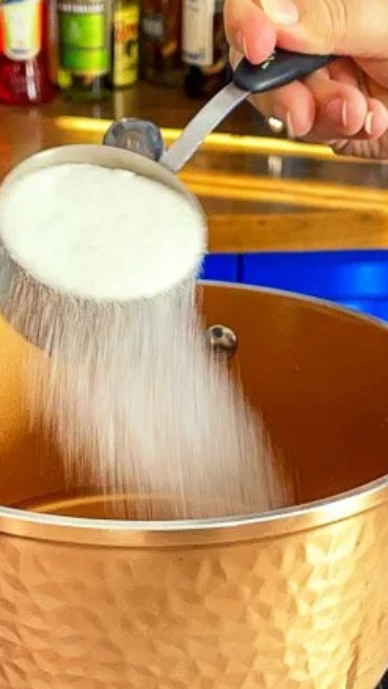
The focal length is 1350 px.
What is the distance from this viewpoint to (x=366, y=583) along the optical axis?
0.52 meters

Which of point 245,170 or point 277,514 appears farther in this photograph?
point 245,170

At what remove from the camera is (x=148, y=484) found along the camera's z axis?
2.27ft

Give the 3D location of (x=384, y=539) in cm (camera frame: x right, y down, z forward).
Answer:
(7, 7, 51)

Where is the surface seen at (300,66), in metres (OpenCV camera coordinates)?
(0.06, -0.15, 0.76)

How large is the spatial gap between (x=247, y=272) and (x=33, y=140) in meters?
0.37

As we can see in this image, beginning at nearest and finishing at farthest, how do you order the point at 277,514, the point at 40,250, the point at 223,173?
the point at 277,514, the point at 40,250, the point at 223,173

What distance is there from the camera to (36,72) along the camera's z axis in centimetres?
188

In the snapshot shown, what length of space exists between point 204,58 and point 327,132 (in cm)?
93

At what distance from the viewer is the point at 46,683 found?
19.7 inches

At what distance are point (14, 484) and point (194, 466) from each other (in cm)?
12

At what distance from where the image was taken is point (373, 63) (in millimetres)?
913

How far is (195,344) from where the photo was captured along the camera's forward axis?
2.22 ft

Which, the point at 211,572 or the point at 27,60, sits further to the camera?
the point at 27,60

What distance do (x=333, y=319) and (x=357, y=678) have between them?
20cm

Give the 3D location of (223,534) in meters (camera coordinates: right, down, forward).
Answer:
(0.01, 0.06, 0.46)

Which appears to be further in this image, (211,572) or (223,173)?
(223,173)

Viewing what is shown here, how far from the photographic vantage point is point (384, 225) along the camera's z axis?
151cm

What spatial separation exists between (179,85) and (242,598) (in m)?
1.55

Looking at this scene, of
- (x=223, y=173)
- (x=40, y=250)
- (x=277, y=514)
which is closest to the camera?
(x=277, y=514)

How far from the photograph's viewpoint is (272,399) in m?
0.73

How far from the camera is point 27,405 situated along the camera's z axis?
726 mm

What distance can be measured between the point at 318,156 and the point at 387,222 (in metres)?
0.24
